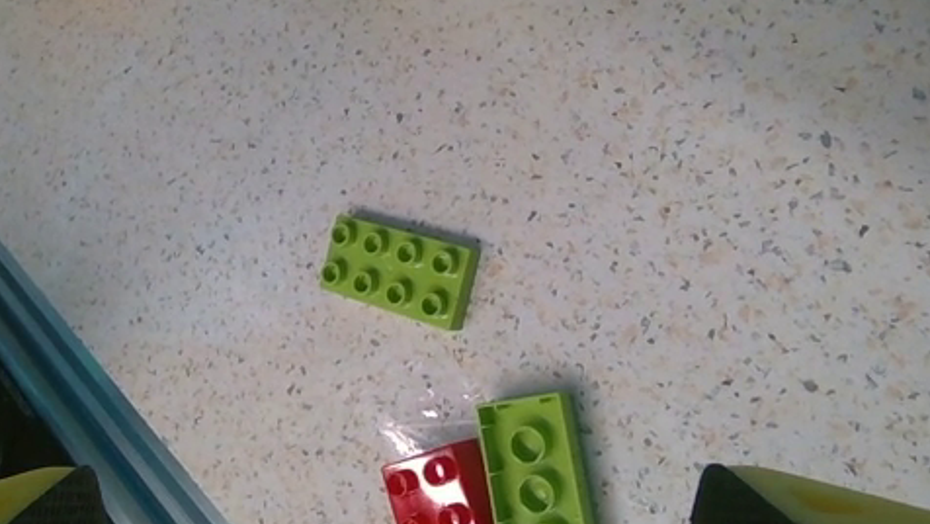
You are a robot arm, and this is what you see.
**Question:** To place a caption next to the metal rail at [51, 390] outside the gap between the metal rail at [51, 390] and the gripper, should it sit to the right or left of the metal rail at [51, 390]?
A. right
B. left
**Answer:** B

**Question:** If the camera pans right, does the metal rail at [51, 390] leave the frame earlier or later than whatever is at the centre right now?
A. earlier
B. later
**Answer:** A

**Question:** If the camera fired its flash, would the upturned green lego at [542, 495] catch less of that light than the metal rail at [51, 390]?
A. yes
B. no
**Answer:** B

